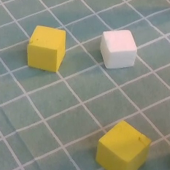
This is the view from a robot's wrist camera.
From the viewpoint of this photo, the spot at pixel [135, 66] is 0.53 m away.
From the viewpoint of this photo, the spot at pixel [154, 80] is 0.52 m away.
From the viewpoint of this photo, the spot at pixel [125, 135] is 0.42 m away.
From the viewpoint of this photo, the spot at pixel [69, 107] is 0.48 m away.
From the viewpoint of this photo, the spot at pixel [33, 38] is 0.50 m away.
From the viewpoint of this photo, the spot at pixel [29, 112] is 0.47 m away.
